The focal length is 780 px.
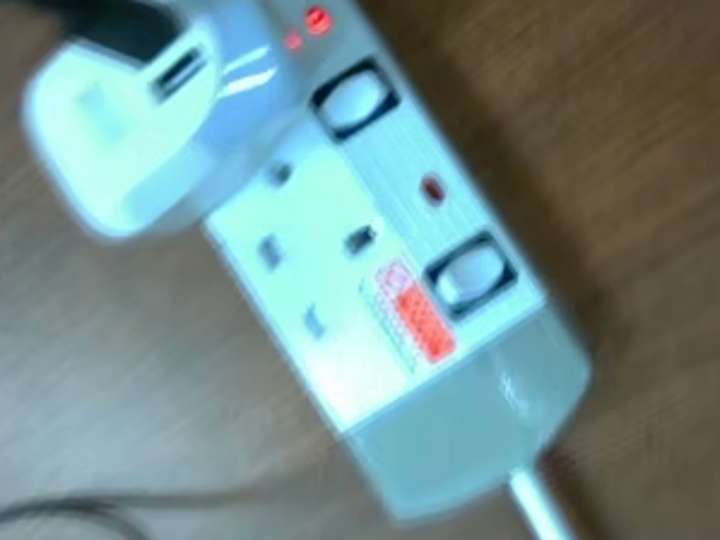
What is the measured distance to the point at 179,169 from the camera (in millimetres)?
183

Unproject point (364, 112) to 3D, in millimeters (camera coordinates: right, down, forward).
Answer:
(1, -40, 201)

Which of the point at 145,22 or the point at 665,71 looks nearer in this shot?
the point at 145,22

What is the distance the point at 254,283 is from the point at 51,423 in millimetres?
106

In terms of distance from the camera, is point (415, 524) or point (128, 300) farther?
point (128, 300)

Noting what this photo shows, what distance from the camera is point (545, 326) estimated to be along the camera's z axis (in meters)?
0.196

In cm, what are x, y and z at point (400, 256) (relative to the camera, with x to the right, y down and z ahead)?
(1.1, -0.3, 20.0)

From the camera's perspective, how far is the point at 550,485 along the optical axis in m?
0.218

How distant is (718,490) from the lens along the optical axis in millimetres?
205

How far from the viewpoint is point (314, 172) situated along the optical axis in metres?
0.204

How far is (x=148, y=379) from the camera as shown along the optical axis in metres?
0.255

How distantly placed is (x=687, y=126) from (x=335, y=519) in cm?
15.1

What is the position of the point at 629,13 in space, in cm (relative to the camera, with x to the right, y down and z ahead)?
(7.0, -6.6, 20.1)

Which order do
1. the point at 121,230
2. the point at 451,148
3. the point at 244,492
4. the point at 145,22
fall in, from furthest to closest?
the point at 244,492, the point at 451,148, the point at 121,230, the point at 145,22

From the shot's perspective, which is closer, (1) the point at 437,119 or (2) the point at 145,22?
(2) the point at 145,22

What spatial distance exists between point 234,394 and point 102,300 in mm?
55

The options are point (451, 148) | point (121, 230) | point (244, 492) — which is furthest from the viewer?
point (244, 492)

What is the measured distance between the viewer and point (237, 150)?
0.184m

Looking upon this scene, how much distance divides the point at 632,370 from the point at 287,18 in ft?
0.428

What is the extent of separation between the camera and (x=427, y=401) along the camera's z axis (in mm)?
201

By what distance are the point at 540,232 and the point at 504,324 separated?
0.105ft

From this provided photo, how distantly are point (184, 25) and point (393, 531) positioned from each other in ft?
0.505

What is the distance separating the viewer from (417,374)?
200 mm
